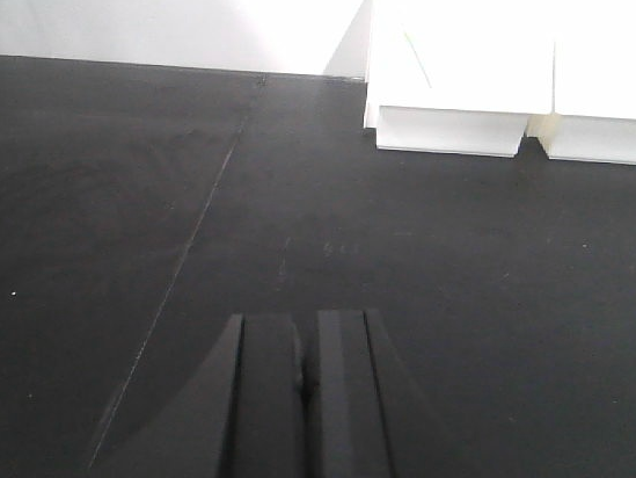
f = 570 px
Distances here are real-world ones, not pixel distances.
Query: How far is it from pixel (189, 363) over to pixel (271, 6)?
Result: approximately 50.2 centimetres
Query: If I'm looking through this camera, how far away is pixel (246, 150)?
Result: approximately 53.1 centimetres
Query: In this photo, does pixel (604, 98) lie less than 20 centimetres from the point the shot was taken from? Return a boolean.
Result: false
